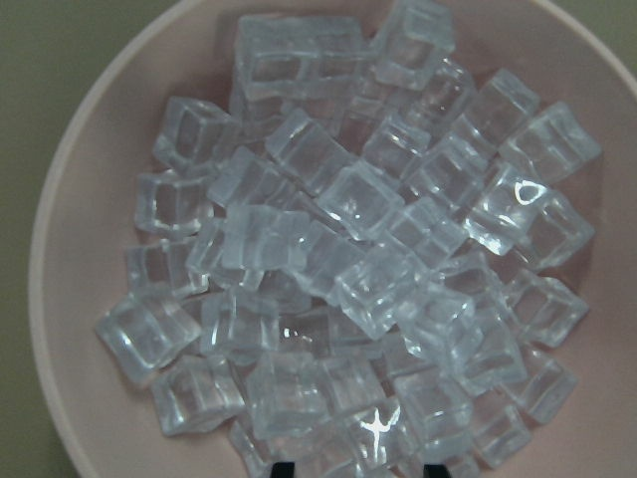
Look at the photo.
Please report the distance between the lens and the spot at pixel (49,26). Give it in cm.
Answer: 24.2 centimetres
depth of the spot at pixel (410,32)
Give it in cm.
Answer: 16.0 centimetres
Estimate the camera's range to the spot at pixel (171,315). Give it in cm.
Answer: 16.1 centimetres
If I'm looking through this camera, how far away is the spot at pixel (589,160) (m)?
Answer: 0.169 metres
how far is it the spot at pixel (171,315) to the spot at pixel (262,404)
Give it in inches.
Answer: 1.8 inches
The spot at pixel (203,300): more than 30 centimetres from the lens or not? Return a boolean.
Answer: False
